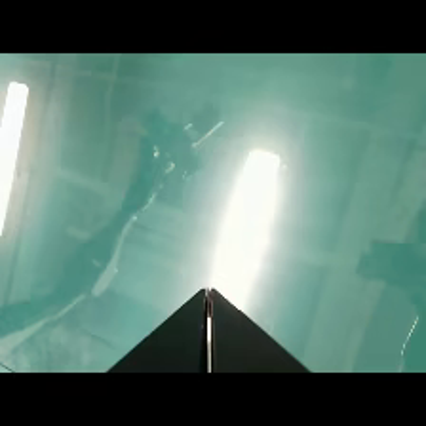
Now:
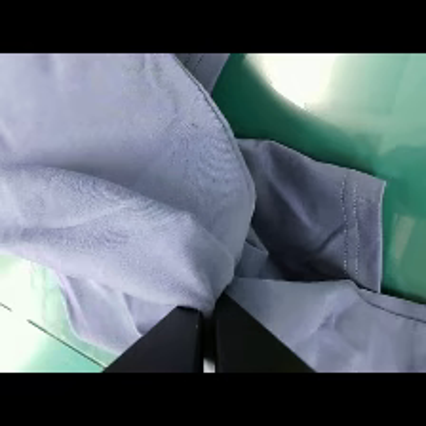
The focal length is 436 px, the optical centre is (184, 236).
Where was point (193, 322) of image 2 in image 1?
on the gripper
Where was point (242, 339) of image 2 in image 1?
on the gripper
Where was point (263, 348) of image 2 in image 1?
on the gripper
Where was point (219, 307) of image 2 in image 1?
on the gripper
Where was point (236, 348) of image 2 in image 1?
on the gripper
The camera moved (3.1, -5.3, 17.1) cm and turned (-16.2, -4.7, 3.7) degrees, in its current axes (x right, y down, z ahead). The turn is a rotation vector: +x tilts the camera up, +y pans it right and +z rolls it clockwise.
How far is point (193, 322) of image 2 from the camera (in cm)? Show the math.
Match in image 1: it moves with the camera, so can't triangulate
Estimated depth ≈ 13.4 cm
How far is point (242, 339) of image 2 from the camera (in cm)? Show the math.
Match in image 1: it moves with the camera, so can't triangulate
Estimated depth ≈ 12.0 cm
